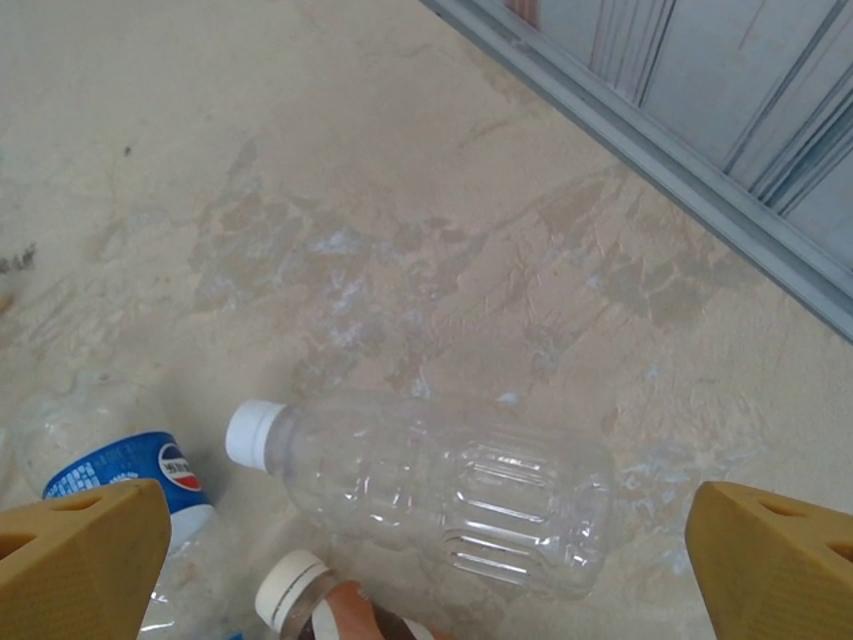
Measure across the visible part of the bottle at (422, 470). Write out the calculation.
True size ≈ 16.0 cm
Opposite edges: (235, 414), (607, 527)
Apparent size = √((607 - 235)² + (527 - 414)²) = 389 px
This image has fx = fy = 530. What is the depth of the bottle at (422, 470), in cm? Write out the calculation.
Depth = focal length · true size / apparent size = 530 · 16.0 / 389 = 21.8 cm
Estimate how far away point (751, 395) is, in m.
0.245
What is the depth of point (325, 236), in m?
0.307
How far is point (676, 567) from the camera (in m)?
0.228
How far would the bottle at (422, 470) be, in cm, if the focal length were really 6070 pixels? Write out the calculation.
Depth = focal length · true size / apparent size = 6070 · 16.0 / 389 = 249.7 cm
